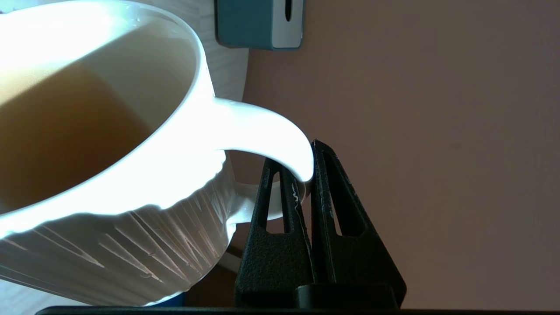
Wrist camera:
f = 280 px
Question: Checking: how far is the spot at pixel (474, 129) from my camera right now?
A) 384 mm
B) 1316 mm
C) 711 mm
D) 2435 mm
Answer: A

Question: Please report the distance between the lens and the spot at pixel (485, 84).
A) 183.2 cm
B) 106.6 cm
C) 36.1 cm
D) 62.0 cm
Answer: C

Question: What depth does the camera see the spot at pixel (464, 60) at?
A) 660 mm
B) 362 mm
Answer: B

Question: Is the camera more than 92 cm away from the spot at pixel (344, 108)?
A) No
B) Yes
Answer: A

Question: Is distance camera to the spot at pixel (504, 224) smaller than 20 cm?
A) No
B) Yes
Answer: A

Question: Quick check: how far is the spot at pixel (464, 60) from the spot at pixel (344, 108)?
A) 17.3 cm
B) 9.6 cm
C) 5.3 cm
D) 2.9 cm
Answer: A

